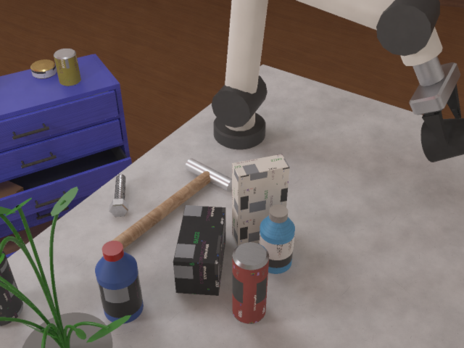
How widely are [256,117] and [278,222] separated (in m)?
0.417

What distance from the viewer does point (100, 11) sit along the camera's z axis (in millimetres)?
3945

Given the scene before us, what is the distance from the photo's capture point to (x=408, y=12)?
91.1 centimetres

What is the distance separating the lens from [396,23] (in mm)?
930

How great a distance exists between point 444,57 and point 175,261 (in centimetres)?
300.4

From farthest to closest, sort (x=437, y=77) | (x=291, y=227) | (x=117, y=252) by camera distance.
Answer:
(x=437, y=77), (x=291, y=227), (x=117, y=252)

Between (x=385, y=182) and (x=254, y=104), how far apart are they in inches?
12.23

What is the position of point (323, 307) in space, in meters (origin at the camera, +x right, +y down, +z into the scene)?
(0.147, 0.213, 0.910)

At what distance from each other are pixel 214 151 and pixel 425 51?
48.1 cm

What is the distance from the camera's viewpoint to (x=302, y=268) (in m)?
0.973

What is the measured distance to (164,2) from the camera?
406.4cm

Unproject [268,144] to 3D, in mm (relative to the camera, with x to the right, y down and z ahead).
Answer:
(80, -65, 1250)

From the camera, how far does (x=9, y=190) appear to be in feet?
6.658

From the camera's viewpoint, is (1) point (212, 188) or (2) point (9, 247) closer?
(1) point (212, 188)

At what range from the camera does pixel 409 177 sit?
1163 millimetres

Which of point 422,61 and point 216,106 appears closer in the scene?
point 422,61

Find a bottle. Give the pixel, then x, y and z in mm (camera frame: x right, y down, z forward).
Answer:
(119, 283), at (-164, 158, 825)

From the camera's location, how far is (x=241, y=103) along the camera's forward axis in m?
1.162
